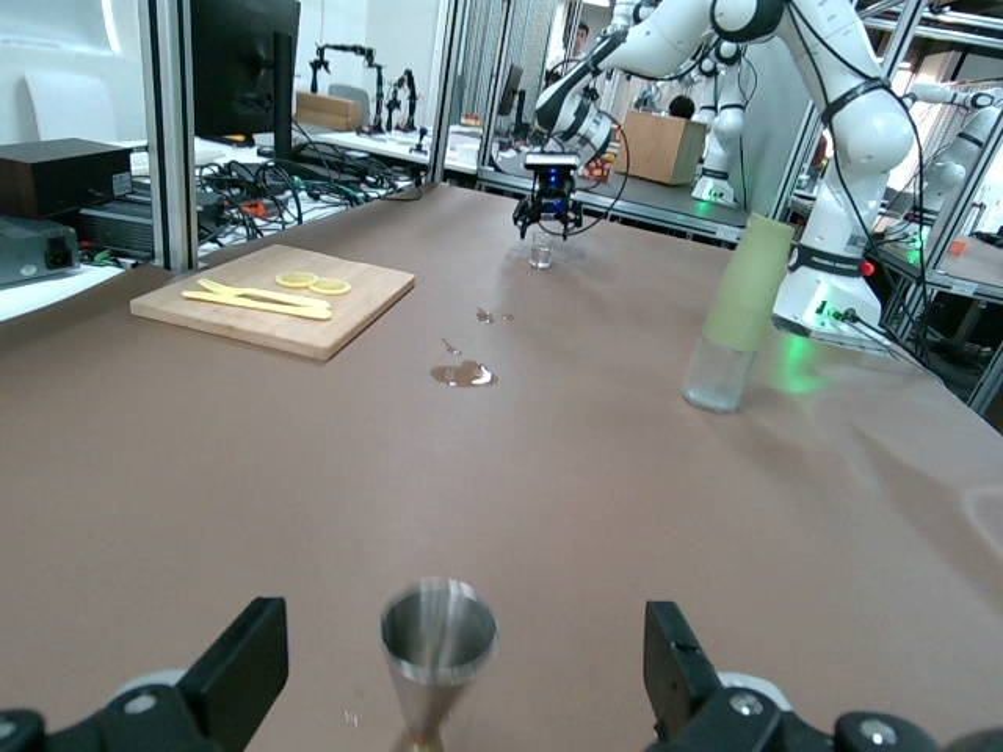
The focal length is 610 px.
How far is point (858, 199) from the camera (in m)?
1.05
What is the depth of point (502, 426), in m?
0.62
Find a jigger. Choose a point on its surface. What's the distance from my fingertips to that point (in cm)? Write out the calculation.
Where the fingertips would meet: at (468, 612), depth: about 16.4 cm
Jigger: at (438, 650), depth: about 25.7 cm
Ahead = object depth - fingertip depth = 25.7 - 16.4 = 9.3 cm
Right of the fingertips: about -1.9 cm
Down from the fingertips: about 5.2 cm
Straight-line distance = sqrt(ahead^2 + right^2 + down^2) = sqrt(9.3^2 + (-1.9)^2 + 5.2^2) = 10.8 cm
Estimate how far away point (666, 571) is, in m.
0.47
